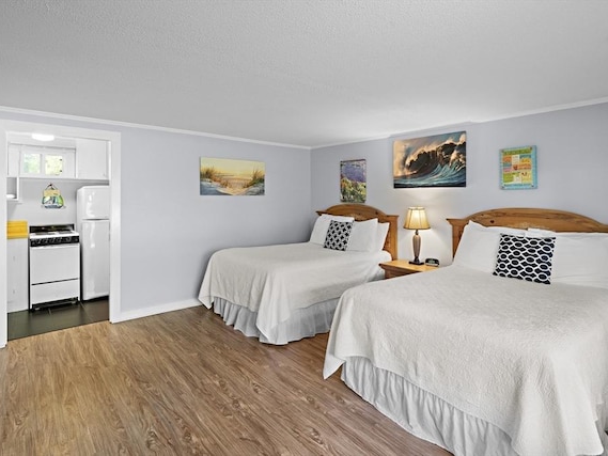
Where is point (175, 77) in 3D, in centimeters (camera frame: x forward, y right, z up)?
(256, -90, 106)

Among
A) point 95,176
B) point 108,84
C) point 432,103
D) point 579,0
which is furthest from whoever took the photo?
point 95,176

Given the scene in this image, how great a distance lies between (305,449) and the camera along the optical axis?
2.05 meters

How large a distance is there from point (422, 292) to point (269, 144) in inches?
140

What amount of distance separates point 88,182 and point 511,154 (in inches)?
215

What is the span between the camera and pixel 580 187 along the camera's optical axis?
3.25 metres

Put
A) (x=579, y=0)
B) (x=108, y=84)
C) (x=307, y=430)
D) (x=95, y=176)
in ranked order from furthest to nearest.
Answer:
1. (x=95, y=176)
2. (x=108, y=84)
3. (x=307, y=430)
4. (x=579, y=0)

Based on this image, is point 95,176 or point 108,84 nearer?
point 108,84

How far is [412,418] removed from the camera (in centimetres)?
222

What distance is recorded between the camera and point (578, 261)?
2.92m

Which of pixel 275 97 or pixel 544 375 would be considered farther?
pixel 275 97

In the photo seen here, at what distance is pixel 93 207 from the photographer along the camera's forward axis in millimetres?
4936

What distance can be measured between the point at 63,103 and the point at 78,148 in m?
1.57

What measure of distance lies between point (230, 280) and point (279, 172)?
6.84 feet

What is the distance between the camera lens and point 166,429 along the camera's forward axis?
2.21 meters

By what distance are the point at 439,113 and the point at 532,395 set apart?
2.71 meters

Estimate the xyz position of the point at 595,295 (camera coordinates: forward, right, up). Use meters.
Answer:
(2.54, 2.01, -0.46)

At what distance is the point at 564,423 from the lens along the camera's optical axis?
1.59m

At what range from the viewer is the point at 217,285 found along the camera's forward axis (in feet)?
14.2

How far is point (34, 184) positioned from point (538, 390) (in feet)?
19.7

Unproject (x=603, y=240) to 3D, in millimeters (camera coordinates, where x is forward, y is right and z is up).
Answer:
(2944, 2388, -102)

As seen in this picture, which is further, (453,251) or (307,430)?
(453,251)

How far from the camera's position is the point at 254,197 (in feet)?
17.4
